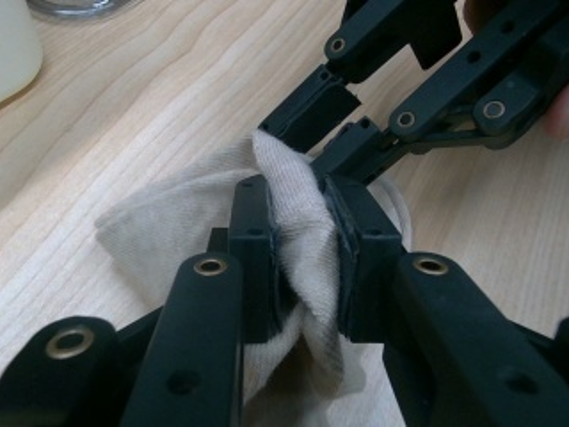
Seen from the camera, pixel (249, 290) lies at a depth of 76 mm.
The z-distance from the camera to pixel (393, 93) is 196 mm.
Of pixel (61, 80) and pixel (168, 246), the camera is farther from pixel (61, 80).
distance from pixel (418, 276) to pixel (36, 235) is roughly 126 mm
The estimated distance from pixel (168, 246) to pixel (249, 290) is 40 mm.
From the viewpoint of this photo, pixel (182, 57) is 187 mm away.
